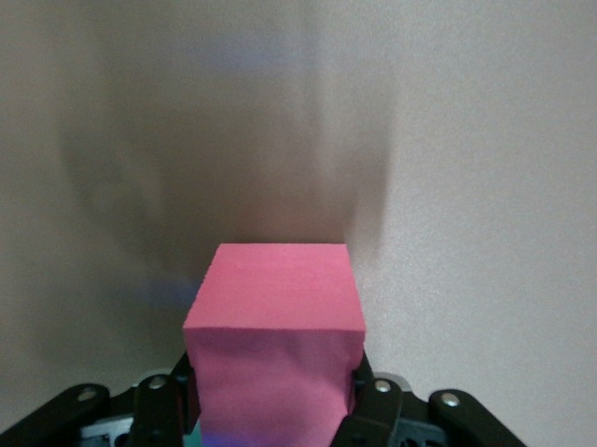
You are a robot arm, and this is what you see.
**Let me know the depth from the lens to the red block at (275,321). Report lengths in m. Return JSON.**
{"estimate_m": 0.116}

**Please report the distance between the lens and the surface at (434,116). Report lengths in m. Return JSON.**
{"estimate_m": 0.148}

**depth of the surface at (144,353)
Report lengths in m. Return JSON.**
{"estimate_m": 0.200}

